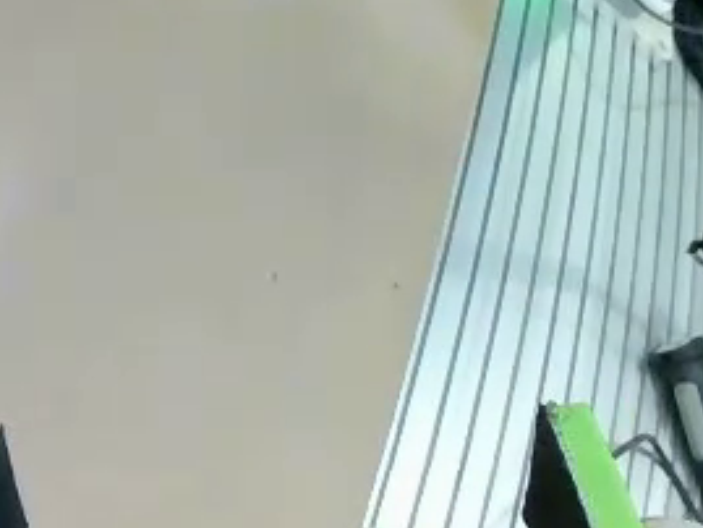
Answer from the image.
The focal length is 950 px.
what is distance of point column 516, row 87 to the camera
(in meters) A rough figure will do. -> 0.79 m
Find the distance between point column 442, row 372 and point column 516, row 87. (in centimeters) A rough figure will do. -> 27 cm
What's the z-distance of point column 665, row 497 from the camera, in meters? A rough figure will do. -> 0.79 m
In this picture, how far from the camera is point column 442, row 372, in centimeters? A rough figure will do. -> 67 cm
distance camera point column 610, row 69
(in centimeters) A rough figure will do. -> 89 cm
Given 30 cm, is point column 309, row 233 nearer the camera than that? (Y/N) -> N
